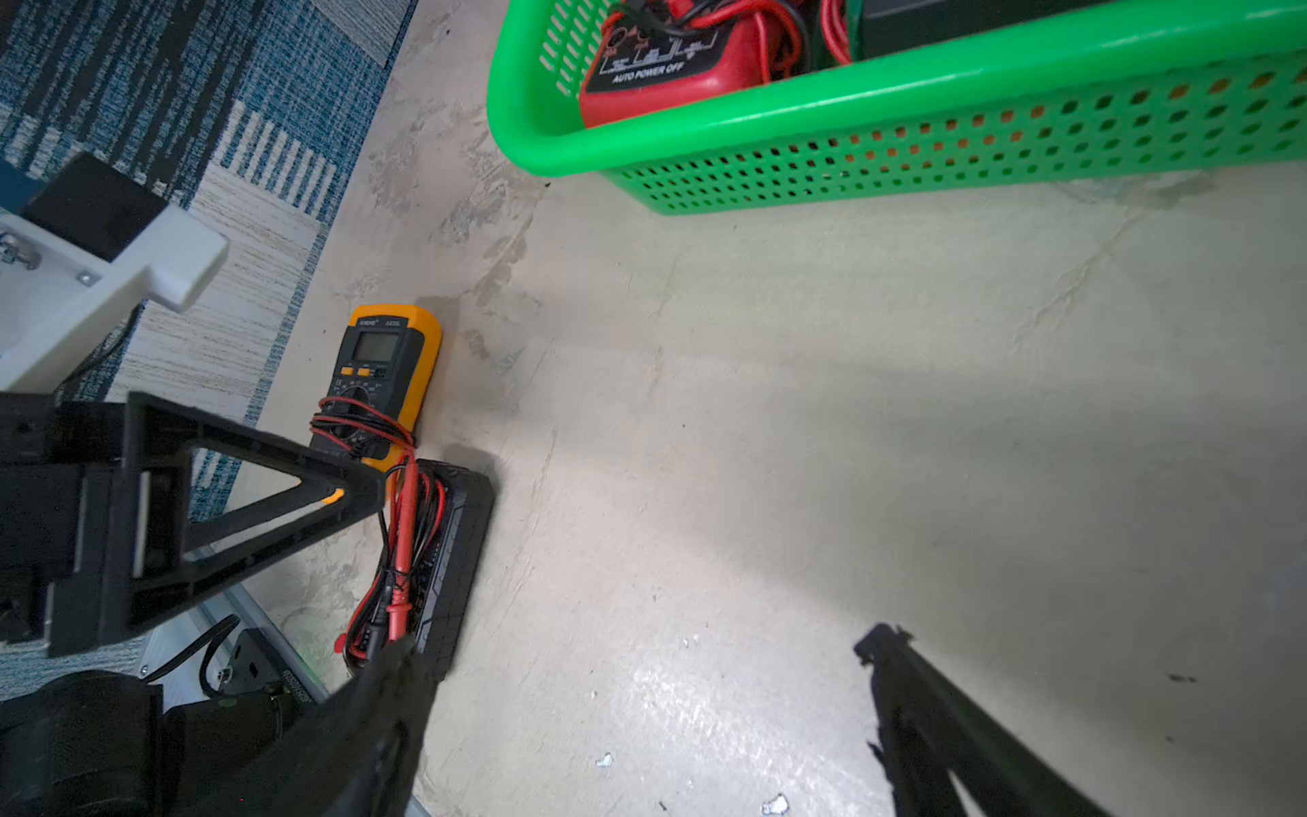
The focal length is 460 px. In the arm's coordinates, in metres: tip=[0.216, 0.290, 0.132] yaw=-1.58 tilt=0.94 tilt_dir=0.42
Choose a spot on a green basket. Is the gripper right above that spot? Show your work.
Green basket: pixel (920, 77)
Spot straight below the gripper: (788, 629)
Error right in the picture ~ 0.073 m
Error up in the picture ~ 0.131 m
Picture right, in the arm's axes = (cos(yaw), sin(yaw)) = (cos(-1.58), sin(-1.58)) = (-0.009, -1.000)
Picture up, in the arm's axes = (-sin(yaw), cos(yaw)) = (1.000, -0.009)
Move = error right * picture right + error up * picture up = 0.073 * (-0.009, -1.000) + 0.131 * (1.000, -0.009) = (0.130, -0.074) m
Goal = tip + move = (0.216, 0.290) + (0.130, -0.074) = (0.346, 0.216) m
Distance to move = sqrt(0.130**2 + (-0.074)**2) = 0.150 m
Lined up (within 0.02 m)? 0.150 >= 0.02, so no
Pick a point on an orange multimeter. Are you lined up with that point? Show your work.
Orange multimeter: pixel (386, 369)
Spot straight below the gripper: (788, 629)
Error right in the picture ~ -0.263 m
Error up in the picture ~ 0.154 m
Picture right, in the arm's axes = (cos(yaw), sin(yaw)) = (cos(-1.58), sin(-1.58)) = (-0.009, -1.000)
Picture up, in the arm's axes = (-sin(yaw), cos(yaw)) = (1.000, -0.009)
Move = error right * picture right + error up * picture up = -0.263 * (-0.009, -1.000) + 0.154 * (1.000, -0.009) = (0.156, 0.262) m
Goal = tip + move = (0.216, 0.290) + (0.156, 0.262) = (0.372, 0.552) m
Distance to move = sqrt(0.156**2 + 0.262**2) = 0.305 m
Lined up (within 0.02 m)? 0.305 >= 0.02, so no
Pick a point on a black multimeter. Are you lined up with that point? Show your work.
Black multimeter: pixel (453, 559)
Spot straight below the gripper: (788, 629)
Error right in the picture ~ -0.183 m
Error up in the picture ~ 0.029 m
Picture right, in the arm's axes = (cos(yaw), sin(yaw)) = (cos(-1.58), sin(-1.58)) = (-0.009, -1.000)
Picture up, in the arm's axes = (-sin(yaw), cos(yaw)) = (1.000, -0.009)
Move = error right * picture right + error up * picture up = -0.183 * (-0.009, -1.000) + 0.029 * (1.000, -0.009) = (0.031, 0.183) m
Goal = tip + move = (0.216, 0.290) + (0.031, 0.183) = (0.247, 0.473) m
Distance to move = sqrt(0.031**2 + 0.183**2) = 0.186 m
Lined up (within 0.02 m)? 0.186 >= 0.02, so no
